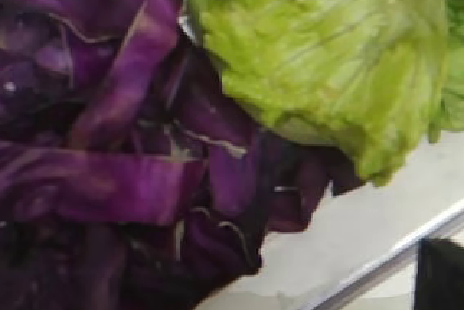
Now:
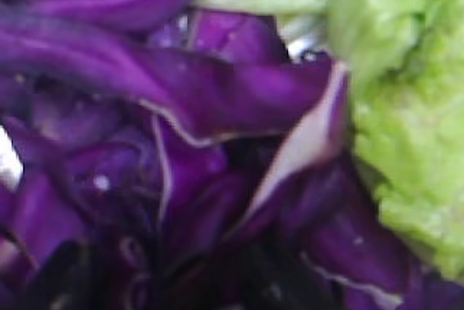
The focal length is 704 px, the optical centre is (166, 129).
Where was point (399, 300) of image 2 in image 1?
[244, 151]
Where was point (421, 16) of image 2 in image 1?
out of view
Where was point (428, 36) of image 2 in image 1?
out of view
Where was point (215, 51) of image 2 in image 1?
out of view
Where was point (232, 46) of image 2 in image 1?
out of view
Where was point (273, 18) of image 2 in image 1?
out of view
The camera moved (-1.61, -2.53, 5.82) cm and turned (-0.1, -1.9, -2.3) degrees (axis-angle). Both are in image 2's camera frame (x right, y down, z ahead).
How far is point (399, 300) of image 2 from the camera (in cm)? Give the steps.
Match in image 1: (244, 151)
Lens distortion: small
With the camera's turn undone = (244, 151) rotated by (0.1, 1.9, 2.3) degrees = (267, 153)
Shift in y = 153 - 300 = -147 px
Pixels from centre = 153 - 129 = 24 px
Depth = (focal length · move down - pixels from centre · move ahead) / shift = (704 · (-2.53) - 24 · 5.82) / (-147) = (-1781.12 - 139.68) / (-147) = -1920.8 / (-147) = 13.1 cm
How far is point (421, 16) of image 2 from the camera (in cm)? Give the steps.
Match in image 1: out of view, so can't triangulate
Depth ≈ 11.4 cm
